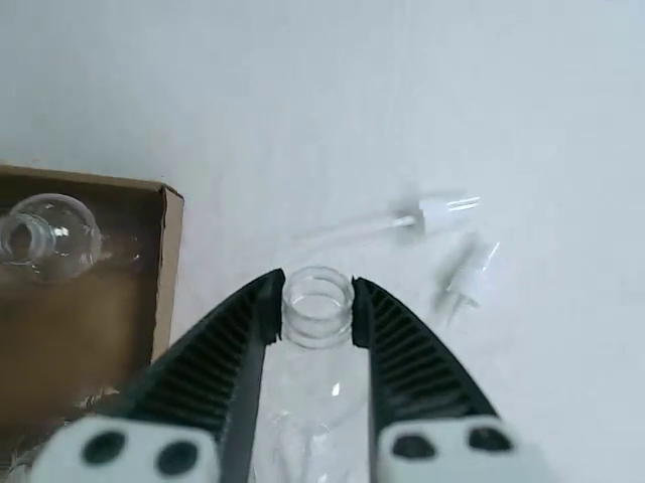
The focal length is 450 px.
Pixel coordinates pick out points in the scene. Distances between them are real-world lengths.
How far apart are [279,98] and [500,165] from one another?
15.9cm

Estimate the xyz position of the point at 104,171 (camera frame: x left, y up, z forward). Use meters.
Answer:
(0.143, 0.045, 0.288)

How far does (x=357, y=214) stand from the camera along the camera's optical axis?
0.998ft

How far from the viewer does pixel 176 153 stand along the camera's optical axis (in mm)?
294

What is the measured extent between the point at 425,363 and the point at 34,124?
0.295m

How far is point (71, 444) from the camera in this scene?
7.5cm

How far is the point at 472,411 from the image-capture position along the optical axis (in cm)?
8.8

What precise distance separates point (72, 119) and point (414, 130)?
0.223m

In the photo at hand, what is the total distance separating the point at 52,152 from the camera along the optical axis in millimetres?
286

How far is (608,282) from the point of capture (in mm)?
318

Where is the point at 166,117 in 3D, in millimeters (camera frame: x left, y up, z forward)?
(106, 81, 294)

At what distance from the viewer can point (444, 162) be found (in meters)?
0.313

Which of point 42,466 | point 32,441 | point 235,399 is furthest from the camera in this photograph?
point 32,441

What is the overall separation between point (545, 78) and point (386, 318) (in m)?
0.281

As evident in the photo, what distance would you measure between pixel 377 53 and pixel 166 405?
284 millimetres

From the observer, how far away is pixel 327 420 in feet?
0.970

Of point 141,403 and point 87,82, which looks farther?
point 87,82

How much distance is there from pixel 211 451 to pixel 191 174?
241 millimetres

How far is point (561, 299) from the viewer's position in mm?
314

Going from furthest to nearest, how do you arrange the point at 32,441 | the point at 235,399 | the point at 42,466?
the point at 32,441
the point at 235,399
the point at 42,466

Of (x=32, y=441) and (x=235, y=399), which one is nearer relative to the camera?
(x=235, y=399)

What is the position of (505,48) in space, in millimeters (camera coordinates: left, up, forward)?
(-124, 137, 323)
